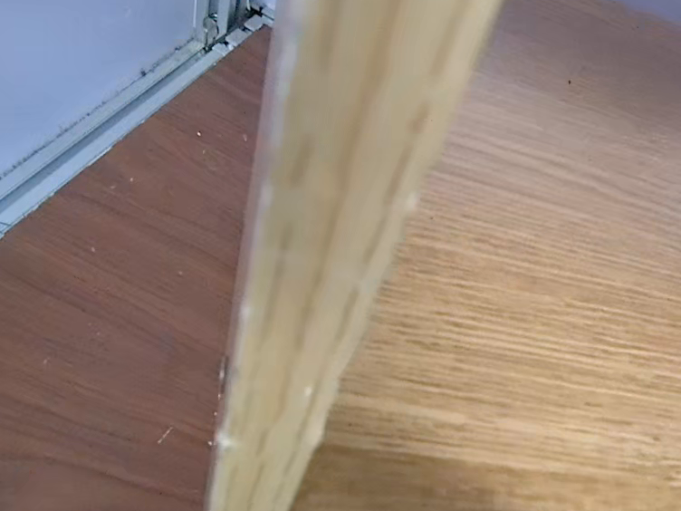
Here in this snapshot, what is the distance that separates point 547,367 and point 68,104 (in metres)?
0.41

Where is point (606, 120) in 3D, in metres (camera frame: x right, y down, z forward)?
(0.097, -0.045, 0.217)

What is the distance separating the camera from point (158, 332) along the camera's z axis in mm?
327

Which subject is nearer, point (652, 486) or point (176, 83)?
point (652, 486)

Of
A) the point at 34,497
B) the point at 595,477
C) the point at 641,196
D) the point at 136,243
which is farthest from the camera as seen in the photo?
the point at 136,243

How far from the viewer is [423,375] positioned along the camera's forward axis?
0.422 ft

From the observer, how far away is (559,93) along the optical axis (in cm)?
22.0

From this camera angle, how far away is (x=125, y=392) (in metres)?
0.30

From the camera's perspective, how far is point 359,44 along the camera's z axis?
0.05m

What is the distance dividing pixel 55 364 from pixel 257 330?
27.4 cm

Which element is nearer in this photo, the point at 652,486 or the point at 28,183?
the point at 652,486

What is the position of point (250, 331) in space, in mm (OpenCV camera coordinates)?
(-9, 8, 65)

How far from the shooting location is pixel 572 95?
22.3cm

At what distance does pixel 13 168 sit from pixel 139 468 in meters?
0.24

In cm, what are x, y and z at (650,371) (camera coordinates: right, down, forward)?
(7.9, 2.8, 14.5)

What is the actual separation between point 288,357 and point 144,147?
371mm

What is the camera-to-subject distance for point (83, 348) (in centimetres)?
31.2

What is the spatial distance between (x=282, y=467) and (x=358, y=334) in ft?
0.09

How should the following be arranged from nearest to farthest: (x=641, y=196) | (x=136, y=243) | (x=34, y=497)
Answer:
(x=641, y=196) < (x=34, y=497) < (x=136, y=243)

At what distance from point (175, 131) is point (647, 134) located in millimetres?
304

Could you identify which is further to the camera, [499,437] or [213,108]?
[213,108]

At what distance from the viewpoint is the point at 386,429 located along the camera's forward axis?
11.9 centimetres

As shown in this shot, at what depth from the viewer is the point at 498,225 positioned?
0.543ft
